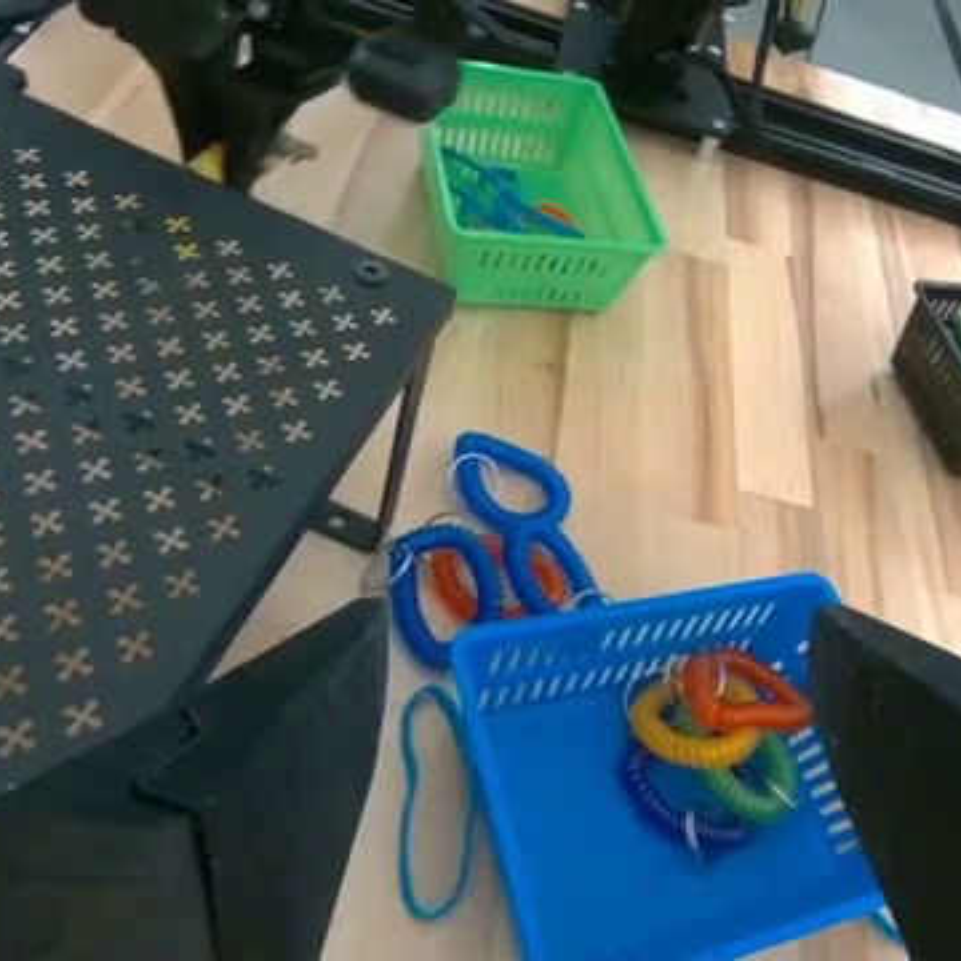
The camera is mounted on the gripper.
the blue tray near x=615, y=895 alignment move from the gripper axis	Right by 17 millimeters, then down by 182 millimeters.
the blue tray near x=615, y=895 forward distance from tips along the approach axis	134 millimeters.
